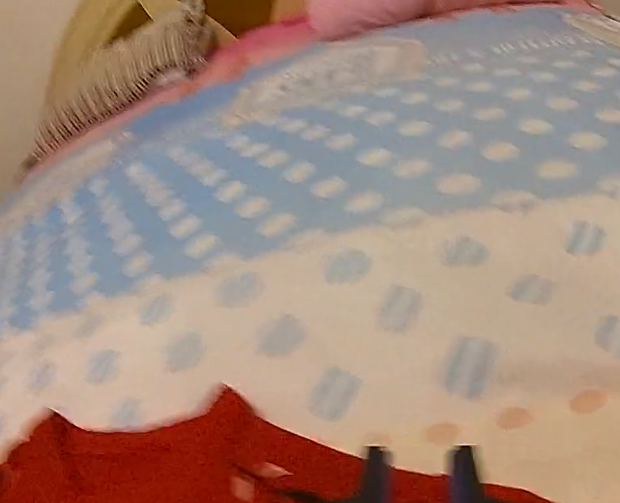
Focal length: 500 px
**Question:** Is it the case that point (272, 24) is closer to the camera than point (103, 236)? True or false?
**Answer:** false

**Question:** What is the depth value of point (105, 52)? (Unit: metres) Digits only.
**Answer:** 1.415

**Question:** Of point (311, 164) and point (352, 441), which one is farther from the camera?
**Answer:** point (311, 164)

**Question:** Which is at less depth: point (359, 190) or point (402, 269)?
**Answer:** point (402, 269)

